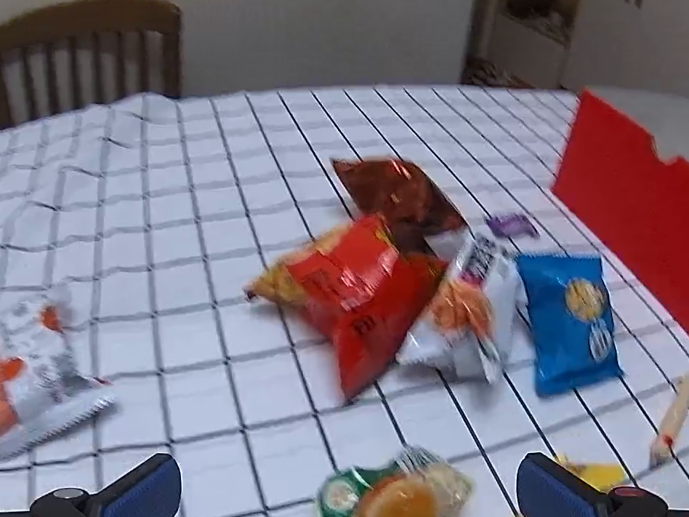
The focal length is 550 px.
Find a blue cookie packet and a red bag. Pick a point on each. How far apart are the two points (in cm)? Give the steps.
Blue cookie packet: at (571, 315), depth ≈ 28.8 cm
Red bag: at (365, 292), depth ≈ 26.8 cm
Difference across the image ≈ 11.7 cm
Depth difference = 28.8 − 26.8 = 2.0 cm
Total distance = √(difference across the image² + depth difference²) = √(11.7² + 2.0²) = 11.9 cm
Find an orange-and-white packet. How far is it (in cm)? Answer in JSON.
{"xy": [34, 390], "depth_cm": 23.1}
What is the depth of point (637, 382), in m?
0.304
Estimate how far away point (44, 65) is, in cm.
88.7
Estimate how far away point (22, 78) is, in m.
0.883
